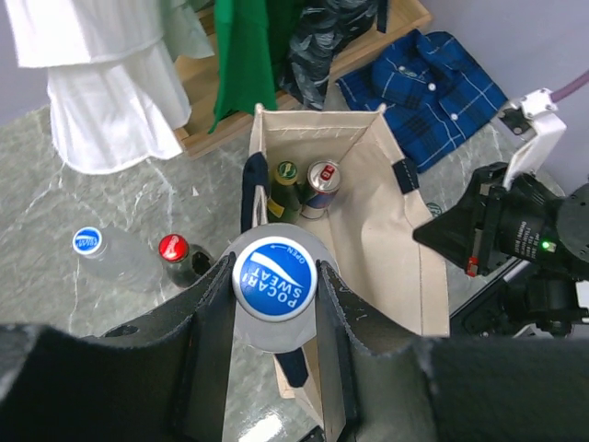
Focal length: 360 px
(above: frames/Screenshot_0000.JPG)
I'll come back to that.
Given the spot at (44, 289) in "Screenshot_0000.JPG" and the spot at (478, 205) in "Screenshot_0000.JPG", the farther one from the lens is the spot at (44, 289) in "Screenshot_0000.JPG".
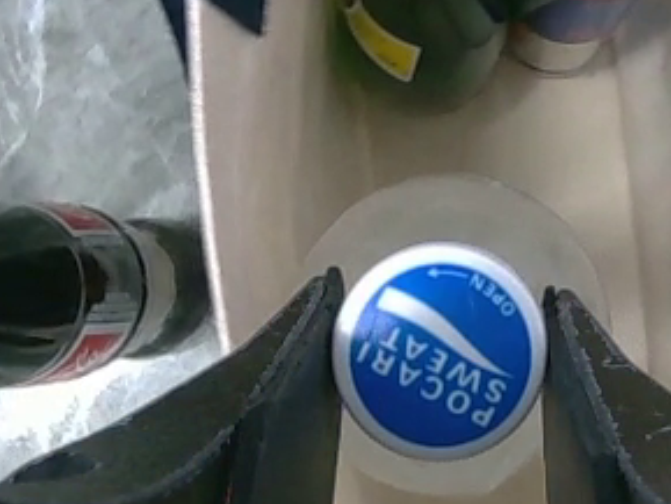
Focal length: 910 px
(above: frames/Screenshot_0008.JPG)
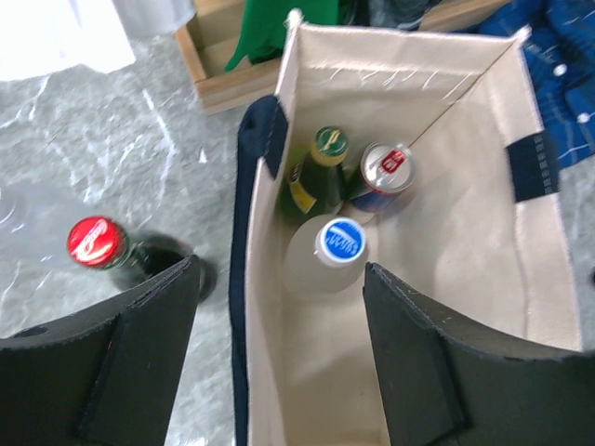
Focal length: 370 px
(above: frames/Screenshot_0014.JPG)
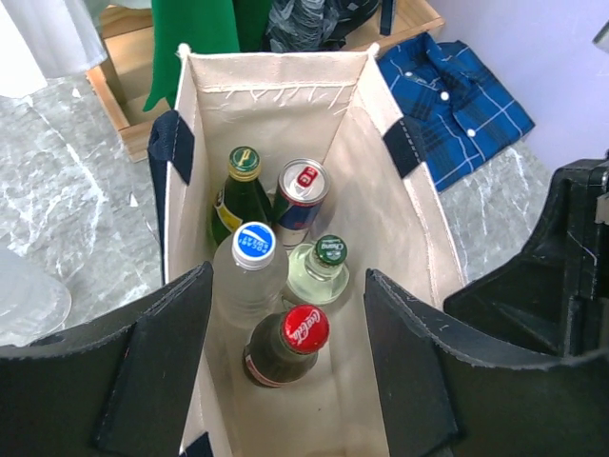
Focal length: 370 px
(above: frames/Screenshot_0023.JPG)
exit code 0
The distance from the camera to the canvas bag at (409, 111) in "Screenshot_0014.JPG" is 29 centimeters.
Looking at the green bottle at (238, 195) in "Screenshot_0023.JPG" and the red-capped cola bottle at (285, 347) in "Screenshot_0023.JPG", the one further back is the green bottle.
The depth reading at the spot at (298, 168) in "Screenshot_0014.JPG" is 33 centimeters.
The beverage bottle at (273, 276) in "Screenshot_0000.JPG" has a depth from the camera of 12 centimeters.
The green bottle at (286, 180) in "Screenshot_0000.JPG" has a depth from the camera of 45 centimeters.
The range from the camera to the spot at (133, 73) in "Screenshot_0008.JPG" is 44 centimeters.
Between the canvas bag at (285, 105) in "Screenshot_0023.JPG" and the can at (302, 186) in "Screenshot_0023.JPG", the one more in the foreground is the canvas bag.
